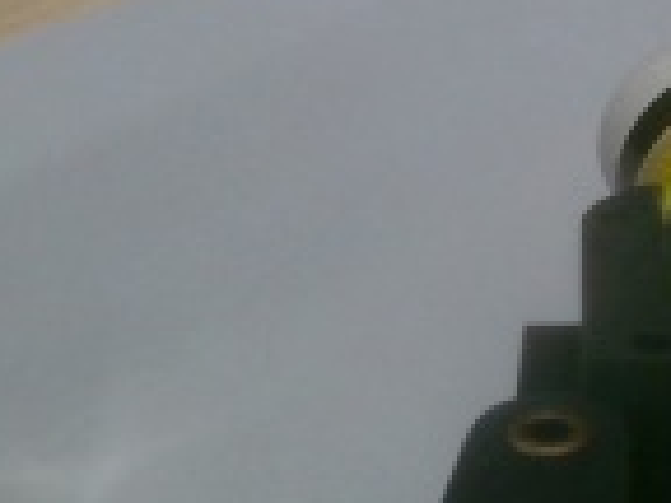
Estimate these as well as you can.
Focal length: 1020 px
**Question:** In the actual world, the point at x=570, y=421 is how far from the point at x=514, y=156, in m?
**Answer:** 0.272 meters

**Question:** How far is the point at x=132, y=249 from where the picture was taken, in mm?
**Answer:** 317 millimeters

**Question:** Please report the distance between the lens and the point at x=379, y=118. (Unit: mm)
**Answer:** 341 millimeters

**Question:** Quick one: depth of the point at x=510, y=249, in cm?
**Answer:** 32.2 centimeters

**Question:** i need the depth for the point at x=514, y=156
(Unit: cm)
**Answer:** 33.7 centimeters

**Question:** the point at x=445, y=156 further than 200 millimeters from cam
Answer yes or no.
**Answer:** yes

